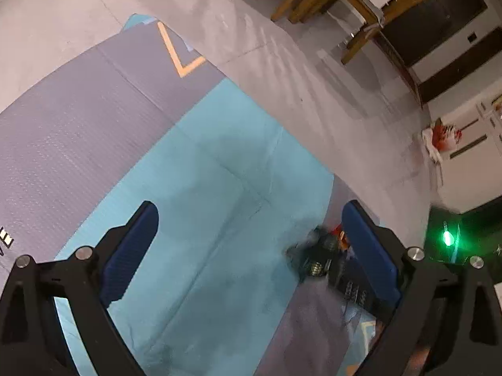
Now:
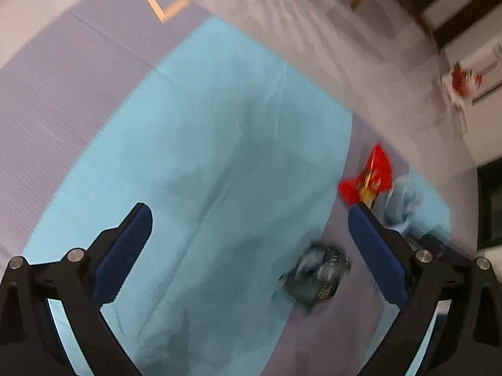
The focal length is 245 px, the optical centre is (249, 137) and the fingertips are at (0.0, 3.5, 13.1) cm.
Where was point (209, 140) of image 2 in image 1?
[216, 194]
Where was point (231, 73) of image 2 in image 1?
[238, 136]
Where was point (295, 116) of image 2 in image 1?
[286, 176]
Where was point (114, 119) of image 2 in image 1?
[139, 166]
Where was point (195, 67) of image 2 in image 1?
[208, 126]
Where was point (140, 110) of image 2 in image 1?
[161, 160]
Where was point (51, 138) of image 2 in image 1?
[78, 172]
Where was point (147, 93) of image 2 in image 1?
[168, 145]
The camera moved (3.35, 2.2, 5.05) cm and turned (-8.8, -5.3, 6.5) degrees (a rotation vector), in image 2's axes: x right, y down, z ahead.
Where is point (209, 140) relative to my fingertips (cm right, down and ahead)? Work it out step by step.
Same point in image 1: (216, 194)
Lens distortion: small
With the camera's turn undone = (216, 194) rotated by (8.8, 5.3, -6.5) degrees = (244, 157)
Disparity in x = 244 - 209 = 35 px
Pixels from centre = 244 - 249 = -5 px
Depth = (focal length * move right - pixels from centre * move ahead) / disparity = (245 * 3.35 - (-5) * 5.05) / 35 = (820.75 - (-25.25)) / 35 = 846 / 35 = 24.2 cm
Right of the camera = (x - centre x) * depth / focal length = (209 - 249) * 24.2 / 245 = -4.0 cm
Down from the camera = (y - centre y) * depth / focal length = (140 - 137) * 24.2 / 245 = 0.3 cm
Offset = (right, down, depth) - fingertips = (-4.0, 0.3, 24.2) - (0.0, 3.5, 13.1) = (-4.0, -3.2, 11.1) cm
Is that point where the fingertips would close? no
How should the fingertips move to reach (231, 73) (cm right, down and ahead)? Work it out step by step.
Same point in image 1: (238, 136)
Lens distortion: small
With the camera's turn undone = (238, 136) rotated by (8.8, 5.3, -6.5) degrees = (258, 98)
Disparity in x = 258 - 231 = 27 px
Pixels from centre = 258 - 249 = 9 px
Depth = (focal length * move right - pixels from centre * move ahead) / disparity = (245 * 3.35 - 9 * 5.05) / 27 = (820.75 - 45.45) / 27 = 775.3 / 27 = 28.7 cm
Right of the camera: about -2.1 cm
Down from the camera: about -7.7 cm
Offset = (right, down, depth) - fingertips = (-2.1, -7.7, 28.7) - (0.0, 3.5, 13.1) = (-2.1, -11.2, 15.6) cm
Is that point where the fingertips would close? no
